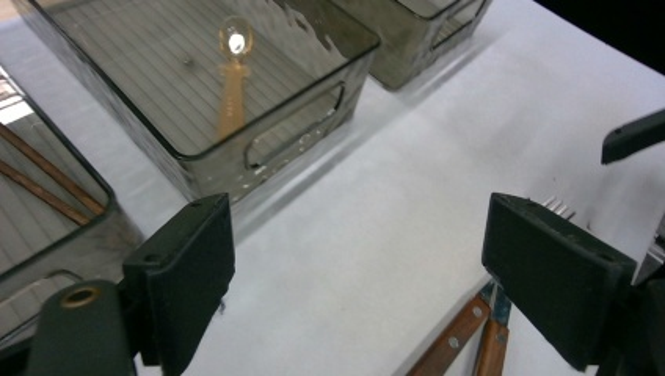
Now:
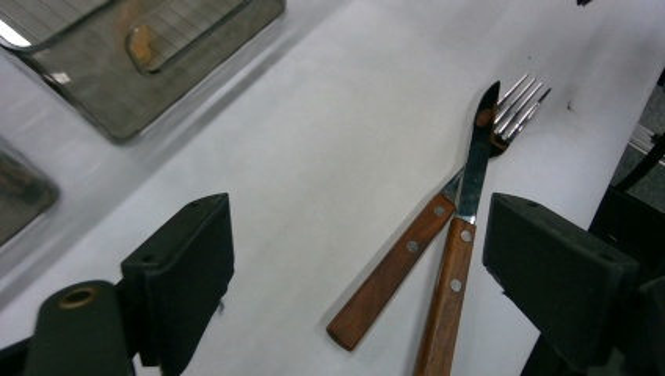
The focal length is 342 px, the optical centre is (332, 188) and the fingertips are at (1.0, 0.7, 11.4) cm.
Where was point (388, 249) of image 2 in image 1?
[430, 342]
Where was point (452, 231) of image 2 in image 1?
[487, 332]
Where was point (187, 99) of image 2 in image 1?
[267, 184]
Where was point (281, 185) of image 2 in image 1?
[341, 271]
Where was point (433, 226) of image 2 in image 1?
[472, 325]
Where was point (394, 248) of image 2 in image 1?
[437, 342]
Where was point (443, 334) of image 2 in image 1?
out of view
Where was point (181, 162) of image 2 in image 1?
[257, 240]
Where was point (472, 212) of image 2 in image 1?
[505, 317]
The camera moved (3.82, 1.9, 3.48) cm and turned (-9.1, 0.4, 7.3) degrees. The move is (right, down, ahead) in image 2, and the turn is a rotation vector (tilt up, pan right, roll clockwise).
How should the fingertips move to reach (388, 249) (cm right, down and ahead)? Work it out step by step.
In image 1: (430, 342)
Lens distortion: small
Corrected for the turn = (430, 342) rotated by (9.1, -0.4, -7.3) degrees = (437, 268)
Shift in x = 437 − 388 = 49 px
Pixels from centre = 437 − 332 = 105 px
Depth = (focal length × move right − pixels from centre × move ahead) ÷ shift = (342 × 3.82 − 105 × 3.48) ÷ 49 = (1306.44 − 365.4) ÷ 49 = 941.04 ÷ 49 = 19.2 cm
Right of the camera = (x − centre x) × depth ÷ focal length = (388 − 332) × 19.2 ÷ 342 = 3.1 cm
Down from the camera = (y − centre y) × depth ÷ focal length = (249 − 188) × 19.2 ÷ 342 = 3.4 cm
Offset = (right, down, depth) − fingertips = (3.1, 3.4, 19.2) − (1.0, 0.7, 11.4) = (2.1, 2.7, 7.8) cm
Would closing now pinch that exact spot? no
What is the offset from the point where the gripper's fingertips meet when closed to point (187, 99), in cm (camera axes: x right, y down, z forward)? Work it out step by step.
In image 1: (267, 184)
Lens distortion: small
Corrected for the turn = (267, 184) rotated by (9.1, -0.4, -7.3) degrees = (260, 138)
Shift in x = 260 − 187 = 73 px
Pixels from centre = 260 − 332 = -72 px
Depth = (focal length × move right − pixels from centre × move ahead) ÷ shift = (342 × 3.82 − (-72) × 3.48) ÷ 73 = (1306.44 − (-250.56)) ÷ 73 = 1557 ÷ 73 = 21.3 cm
Right of the camera = (x − centre x) × depth ÷ focal length = (187 − 332) × 21.3 ÷ 342 = -9.0 cm
Down from the camera = (y − centre y) × depth ÷ focal length = (99 − 188) × 21.3 ÷ 342 = -5.5 cm
Offset = (right, down, depth) − fingertips = (-9.0, -5.5, 21.3) − (1.0, 0.7, 11.4) = (-10.0, -6.2, 9.9) cm
Would closing now pinch that exact spot? no
